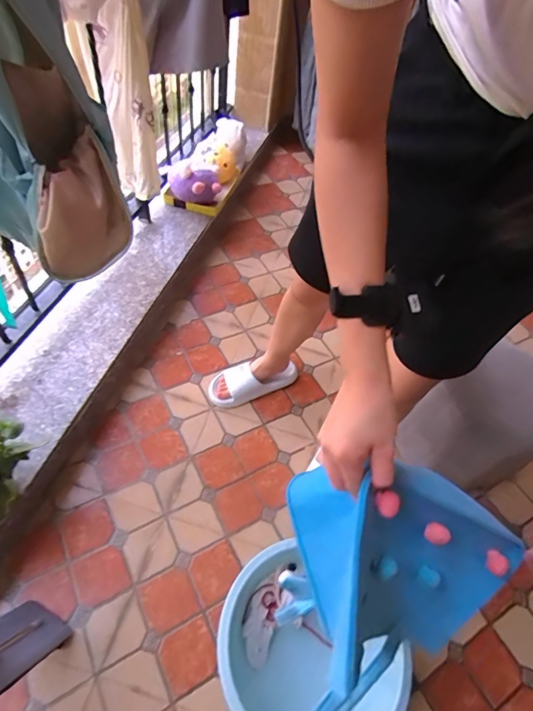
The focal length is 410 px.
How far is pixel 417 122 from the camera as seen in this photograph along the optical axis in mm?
491

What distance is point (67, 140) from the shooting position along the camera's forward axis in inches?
31.80

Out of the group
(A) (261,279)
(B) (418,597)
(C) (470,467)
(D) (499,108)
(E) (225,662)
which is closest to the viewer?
(D) (499,108)

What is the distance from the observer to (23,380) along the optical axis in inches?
39.10

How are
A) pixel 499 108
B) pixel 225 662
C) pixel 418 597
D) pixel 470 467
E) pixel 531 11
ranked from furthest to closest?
pixel 470 467, pixel 225 662, pixel 418 597, pixel 499 108, pixel 531 11

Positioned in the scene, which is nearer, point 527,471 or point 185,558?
point 185,558

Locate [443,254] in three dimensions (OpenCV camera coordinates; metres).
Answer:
(0.209, -0.119, 0.482)

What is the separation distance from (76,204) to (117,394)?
1.697 ft

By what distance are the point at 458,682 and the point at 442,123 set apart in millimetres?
942

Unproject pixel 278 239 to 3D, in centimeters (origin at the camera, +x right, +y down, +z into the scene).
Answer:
(4.9, -46.0, 161.6)

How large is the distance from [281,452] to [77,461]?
490 mm

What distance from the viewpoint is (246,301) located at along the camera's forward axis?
1367 mm

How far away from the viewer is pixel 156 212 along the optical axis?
1.455m

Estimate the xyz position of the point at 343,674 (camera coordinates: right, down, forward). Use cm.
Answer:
(6.3, 26.2, 33.6)

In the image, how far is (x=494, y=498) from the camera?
1048mm

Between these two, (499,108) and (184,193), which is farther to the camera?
(184,193)

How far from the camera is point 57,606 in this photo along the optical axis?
788mm

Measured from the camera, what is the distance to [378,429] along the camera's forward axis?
0.363 meters

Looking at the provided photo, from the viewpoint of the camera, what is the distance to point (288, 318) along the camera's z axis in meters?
0.900

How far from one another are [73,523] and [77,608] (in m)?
0.164

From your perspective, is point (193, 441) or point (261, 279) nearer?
point (193, 441)

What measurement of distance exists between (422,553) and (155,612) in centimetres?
58.5

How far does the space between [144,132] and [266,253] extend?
0.597m
